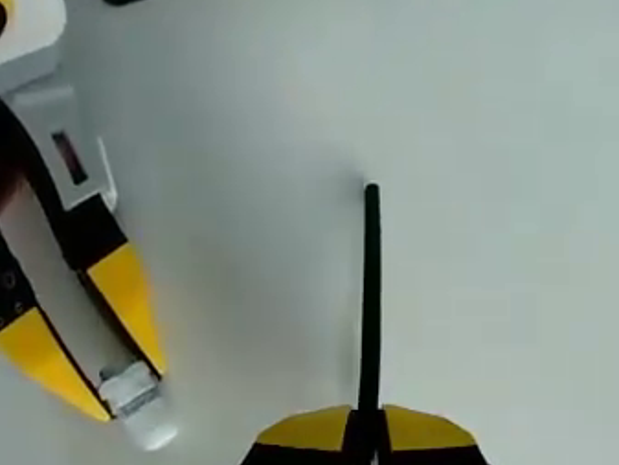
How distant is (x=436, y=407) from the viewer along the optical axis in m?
0.129

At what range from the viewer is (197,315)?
14.9cm

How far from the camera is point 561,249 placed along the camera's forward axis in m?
0.153

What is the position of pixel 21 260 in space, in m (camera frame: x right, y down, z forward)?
(-0.151, 0.015, 0.162)

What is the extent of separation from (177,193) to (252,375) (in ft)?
0.292

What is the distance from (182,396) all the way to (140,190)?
3.84 inches

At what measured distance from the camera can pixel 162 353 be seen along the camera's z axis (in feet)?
0.465

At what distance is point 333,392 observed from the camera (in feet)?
0.440

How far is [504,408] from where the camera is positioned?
0.413 feet

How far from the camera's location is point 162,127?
193mm

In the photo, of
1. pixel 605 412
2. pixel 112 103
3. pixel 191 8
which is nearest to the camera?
pixel 605 412

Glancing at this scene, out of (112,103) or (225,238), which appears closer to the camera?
(225,238)

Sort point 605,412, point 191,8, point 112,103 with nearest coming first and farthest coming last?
point 605,412
point 112,103
point 191,8

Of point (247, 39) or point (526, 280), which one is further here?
point (247, 39)

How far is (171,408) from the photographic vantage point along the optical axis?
0.132 metres

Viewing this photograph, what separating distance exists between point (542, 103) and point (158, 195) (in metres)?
0.220

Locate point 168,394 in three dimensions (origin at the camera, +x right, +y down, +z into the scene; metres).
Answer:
(-0.056, 0.062, 0.135)

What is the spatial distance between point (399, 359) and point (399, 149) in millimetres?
98

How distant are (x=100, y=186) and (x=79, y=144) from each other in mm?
20

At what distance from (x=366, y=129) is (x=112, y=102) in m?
0.152

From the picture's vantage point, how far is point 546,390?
0.127m

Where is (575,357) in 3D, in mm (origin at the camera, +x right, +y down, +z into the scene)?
(112, 55, 131)
